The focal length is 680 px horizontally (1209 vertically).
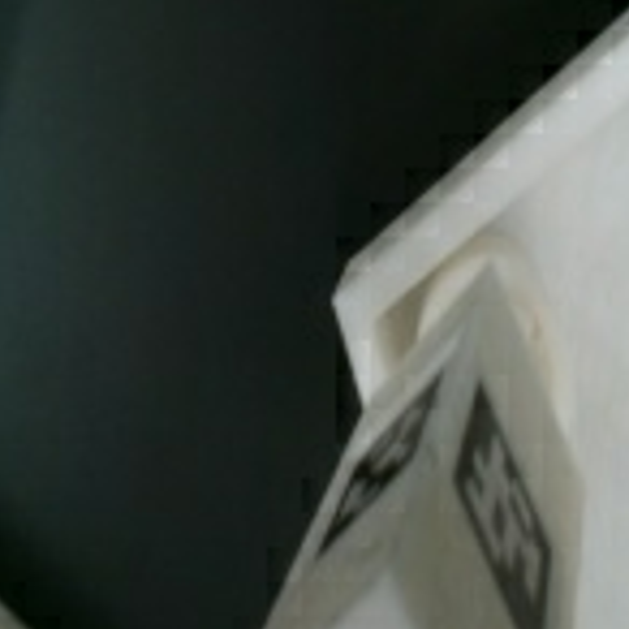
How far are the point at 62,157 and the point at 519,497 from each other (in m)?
0.131

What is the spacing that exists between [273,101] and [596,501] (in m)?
0.099

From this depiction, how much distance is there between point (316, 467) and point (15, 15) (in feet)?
0.336

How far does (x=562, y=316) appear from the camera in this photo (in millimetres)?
165

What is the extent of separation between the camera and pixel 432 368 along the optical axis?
0.118 m

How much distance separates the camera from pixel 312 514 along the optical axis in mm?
183

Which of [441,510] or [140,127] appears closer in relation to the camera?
[441,510]

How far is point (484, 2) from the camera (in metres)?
0.163

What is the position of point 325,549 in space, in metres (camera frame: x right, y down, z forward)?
(0.002, 0.020, 0.104)

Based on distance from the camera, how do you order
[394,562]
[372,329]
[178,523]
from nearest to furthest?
[394,562] → [372,329] → [178,523]

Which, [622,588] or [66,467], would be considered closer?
[622,588]

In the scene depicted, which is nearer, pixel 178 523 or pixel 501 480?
pixel 501 480

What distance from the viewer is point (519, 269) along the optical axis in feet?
0.527

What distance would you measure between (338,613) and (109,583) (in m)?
0.130

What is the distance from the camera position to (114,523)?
193 mm

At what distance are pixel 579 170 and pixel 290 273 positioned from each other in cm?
7.2

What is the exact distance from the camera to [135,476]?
0.624 feet

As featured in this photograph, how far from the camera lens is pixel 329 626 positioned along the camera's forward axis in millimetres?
82

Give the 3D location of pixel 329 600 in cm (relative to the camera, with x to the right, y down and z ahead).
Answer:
(0.2, 2.1, 8.8)

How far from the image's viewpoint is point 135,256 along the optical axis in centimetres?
18.4

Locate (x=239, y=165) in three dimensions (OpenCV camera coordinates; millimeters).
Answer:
(-19, -21, 177)

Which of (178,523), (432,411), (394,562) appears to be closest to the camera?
(394,562)

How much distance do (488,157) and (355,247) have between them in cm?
4.2
